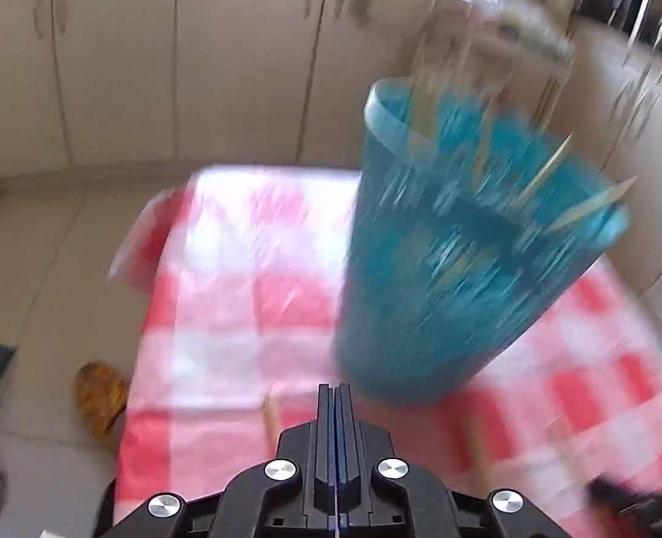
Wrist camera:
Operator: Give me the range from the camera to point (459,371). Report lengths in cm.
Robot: approximately 18.9cm
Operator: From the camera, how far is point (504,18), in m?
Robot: approximately 0.609m
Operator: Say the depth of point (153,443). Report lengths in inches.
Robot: approximately 6.9in
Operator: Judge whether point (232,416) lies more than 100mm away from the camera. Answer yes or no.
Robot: yes
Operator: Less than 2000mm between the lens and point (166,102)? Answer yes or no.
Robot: yes
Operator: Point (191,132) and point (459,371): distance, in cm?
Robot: approximately 103.8cm
